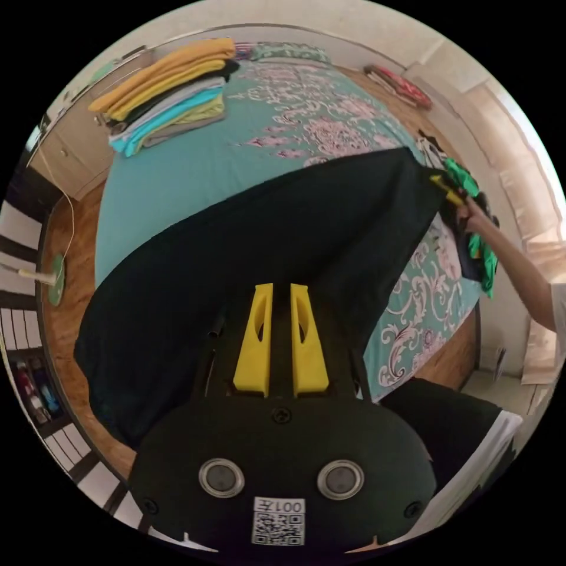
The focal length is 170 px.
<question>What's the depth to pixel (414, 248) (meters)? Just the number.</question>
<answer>0.287</answer>
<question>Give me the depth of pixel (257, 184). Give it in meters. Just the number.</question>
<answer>0.249</answer>
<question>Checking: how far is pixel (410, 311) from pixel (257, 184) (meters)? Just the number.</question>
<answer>0.360</answer>
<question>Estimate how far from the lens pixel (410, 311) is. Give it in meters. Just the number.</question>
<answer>0.262</answer>
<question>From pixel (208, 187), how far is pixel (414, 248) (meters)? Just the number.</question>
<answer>0.423</answer>
